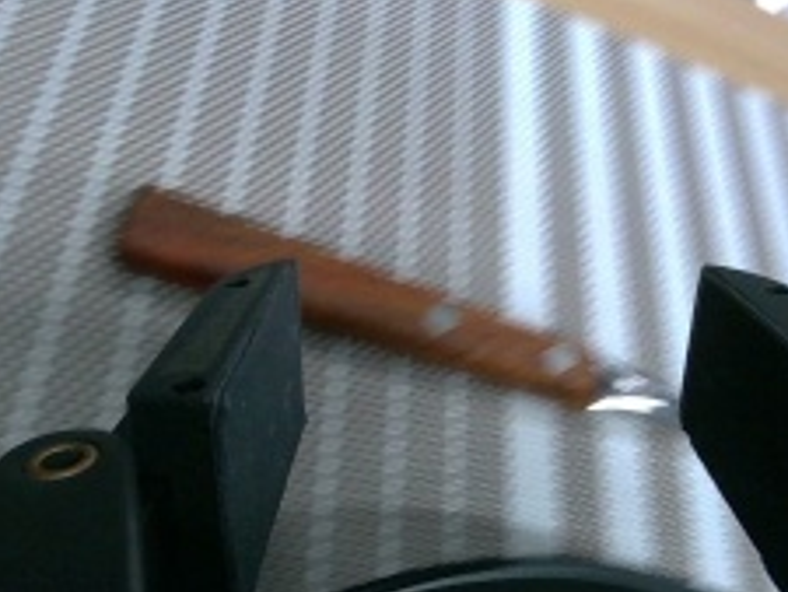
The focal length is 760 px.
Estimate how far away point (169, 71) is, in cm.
16.4
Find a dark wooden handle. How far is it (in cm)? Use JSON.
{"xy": [187, 243], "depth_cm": 13.8}
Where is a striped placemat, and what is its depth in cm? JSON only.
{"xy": [1, 47], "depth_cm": 15.1}
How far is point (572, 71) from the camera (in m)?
0.221
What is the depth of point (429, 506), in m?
0.144
